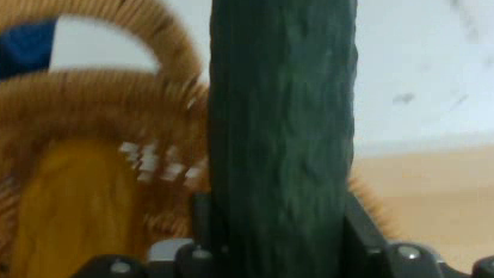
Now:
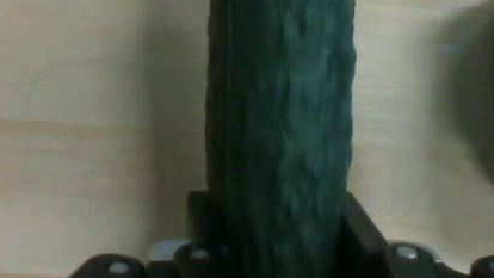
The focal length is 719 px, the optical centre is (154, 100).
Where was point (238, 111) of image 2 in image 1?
moved
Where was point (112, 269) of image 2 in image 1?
on the gripper
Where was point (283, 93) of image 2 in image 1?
moved
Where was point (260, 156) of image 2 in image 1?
moved
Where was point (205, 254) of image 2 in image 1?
on the gripper
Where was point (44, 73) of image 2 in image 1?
out of view
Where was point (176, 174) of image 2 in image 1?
out of view
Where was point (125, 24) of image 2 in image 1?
out of view
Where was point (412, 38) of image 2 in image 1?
out of view
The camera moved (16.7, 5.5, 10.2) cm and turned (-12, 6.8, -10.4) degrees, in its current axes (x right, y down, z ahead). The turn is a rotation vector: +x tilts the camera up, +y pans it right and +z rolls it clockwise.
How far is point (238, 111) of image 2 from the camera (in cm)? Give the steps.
Match in image 1: it moved, so can't triangulate
Depth ~ 15.3 cm
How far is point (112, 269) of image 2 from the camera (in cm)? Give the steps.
Match in image 1: it moves with the camera, so can't triangulate
Depth ~ 13.3 cm
